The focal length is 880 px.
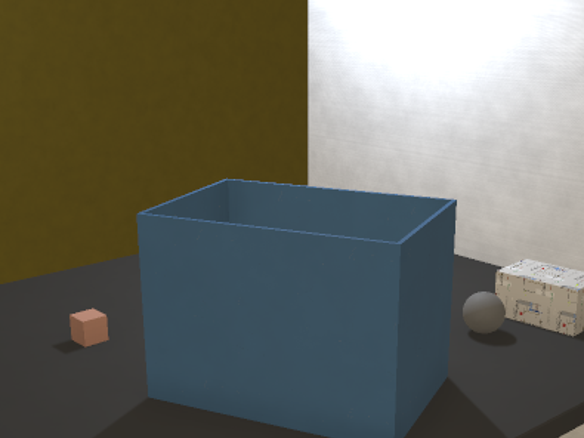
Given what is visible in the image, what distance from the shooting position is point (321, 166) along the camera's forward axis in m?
1.790

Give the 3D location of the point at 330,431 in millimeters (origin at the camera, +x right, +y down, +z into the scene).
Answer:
(41, 223, 911)

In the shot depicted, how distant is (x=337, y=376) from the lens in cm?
89.2

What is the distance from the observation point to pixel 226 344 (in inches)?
37.10

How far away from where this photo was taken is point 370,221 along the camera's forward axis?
1051 mm

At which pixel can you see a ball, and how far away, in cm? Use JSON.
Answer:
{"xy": [484, 312], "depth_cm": 116.4}

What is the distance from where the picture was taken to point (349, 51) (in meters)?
1.676

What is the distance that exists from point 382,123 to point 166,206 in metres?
0.733

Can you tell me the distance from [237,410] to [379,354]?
0.190 metres

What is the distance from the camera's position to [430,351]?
975mm

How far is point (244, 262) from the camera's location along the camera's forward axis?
2.981 feet

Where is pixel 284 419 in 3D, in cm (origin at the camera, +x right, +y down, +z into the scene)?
(-0.8, 21.6, 93.3)

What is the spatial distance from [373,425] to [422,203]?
272 millimetres

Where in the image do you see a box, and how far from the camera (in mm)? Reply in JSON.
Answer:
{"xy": [550, 296], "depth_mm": 1194}

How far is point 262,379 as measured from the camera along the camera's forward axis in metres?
0.933

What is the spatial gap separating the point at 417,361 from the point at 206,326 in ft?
0.757

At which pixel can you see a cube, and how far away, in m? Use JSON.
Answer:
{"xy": [89, 327], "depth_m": 1.155}
